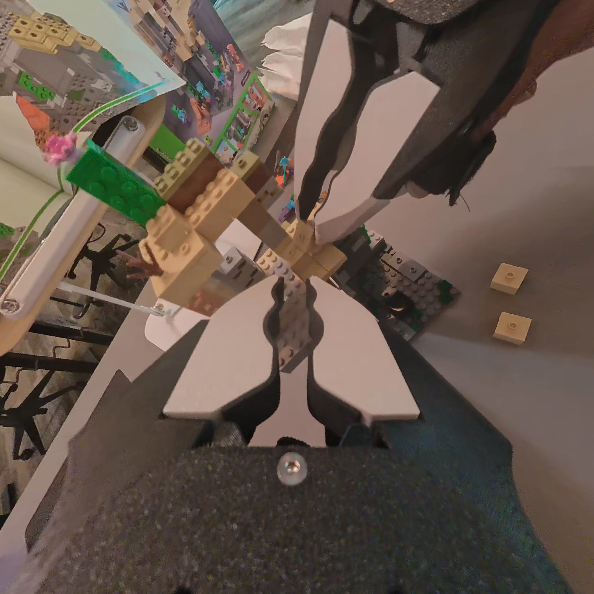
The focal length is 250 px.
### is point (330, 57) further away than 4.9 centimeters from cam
yes

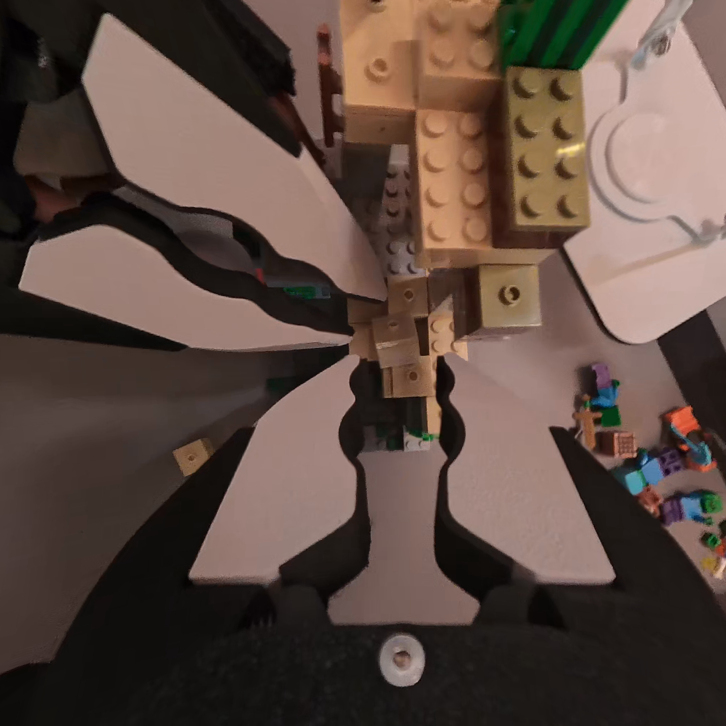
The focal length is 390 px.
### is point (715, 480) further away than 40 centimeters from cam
no

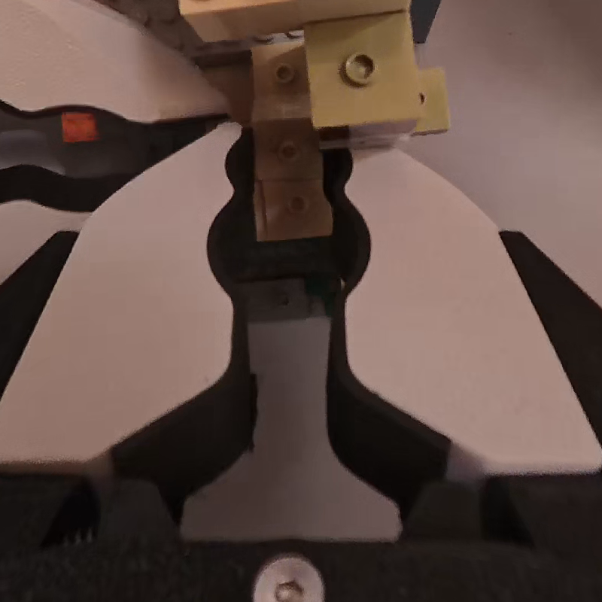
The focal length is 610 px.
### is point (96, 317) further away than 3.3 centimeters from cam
yes

